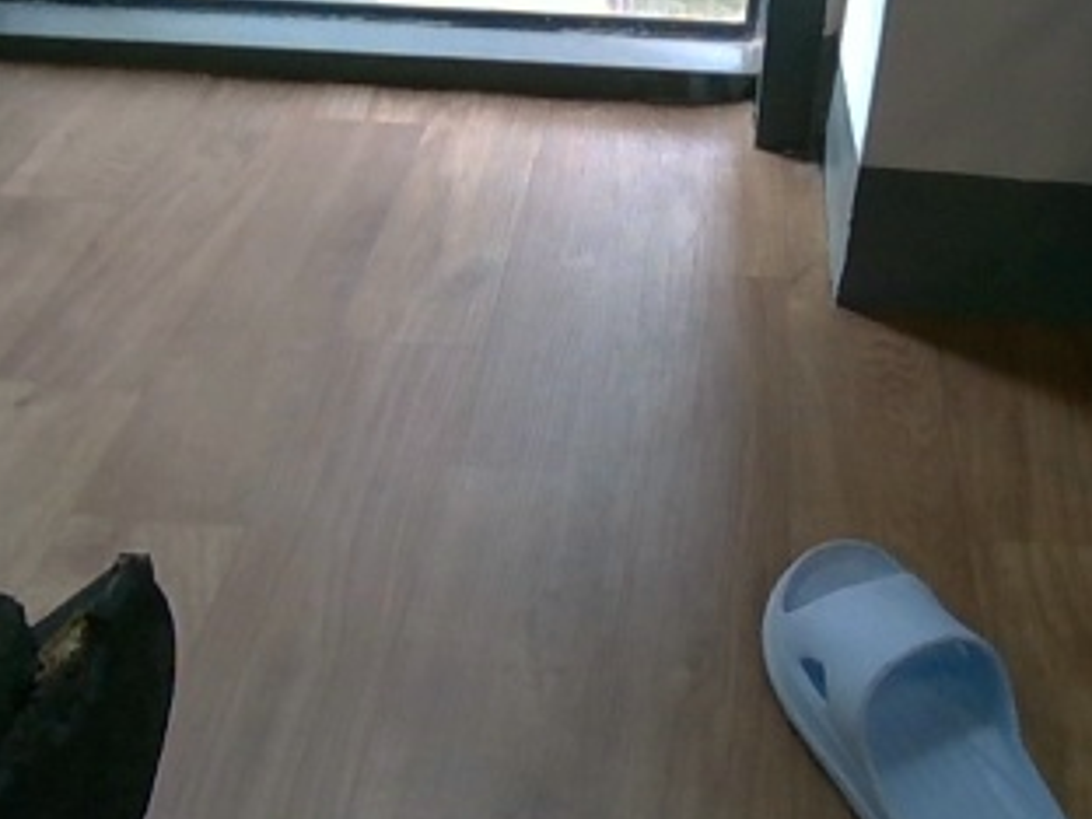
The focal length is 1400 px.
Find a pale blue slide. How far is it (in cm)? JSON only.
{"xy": [894, 694], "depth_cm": 68.6}
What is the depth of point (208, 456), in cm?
91.7
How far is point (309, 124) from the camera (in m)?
1.338
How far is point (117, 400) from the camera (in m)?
0.967
